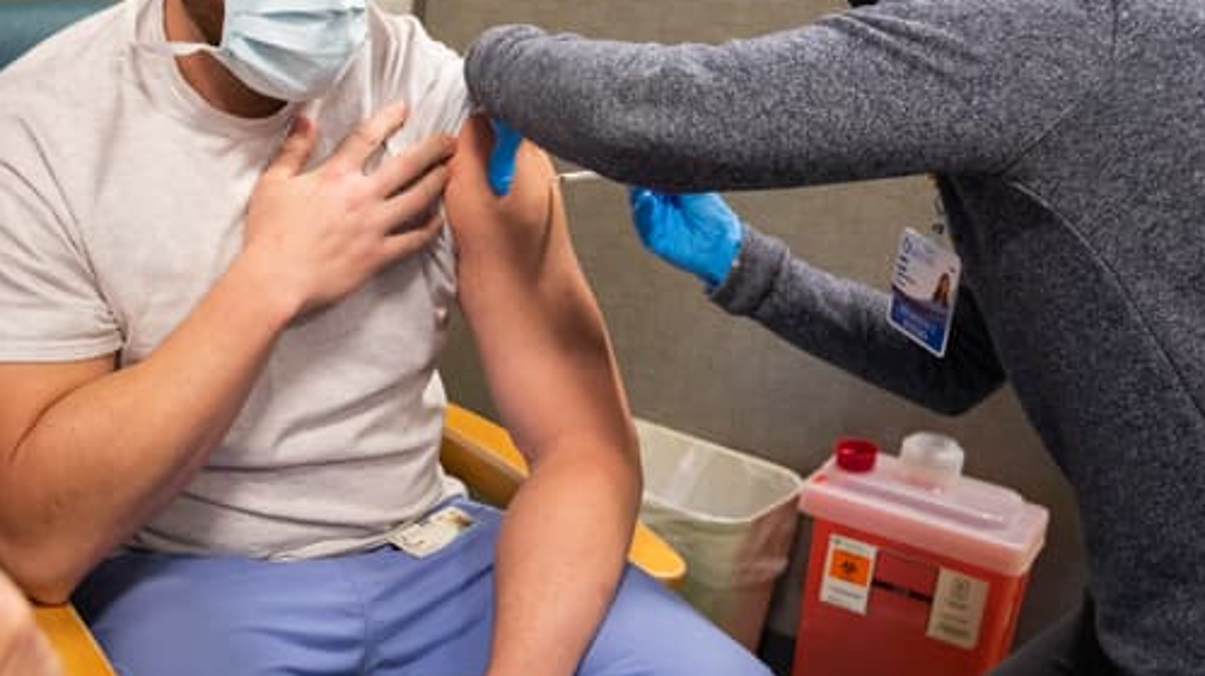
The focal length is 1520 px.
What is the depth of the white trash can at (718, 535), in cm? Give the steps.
Edge pixels: (638, 421), (755, 649)
True size ≈ 39.6 cm
Apparent size = √((755 - 638)² + (649 - 421)²) = 256 px
Distance from the camera = focal length · true size / apparent size = 1520 · 39.6 / 256 = 235.1 cm
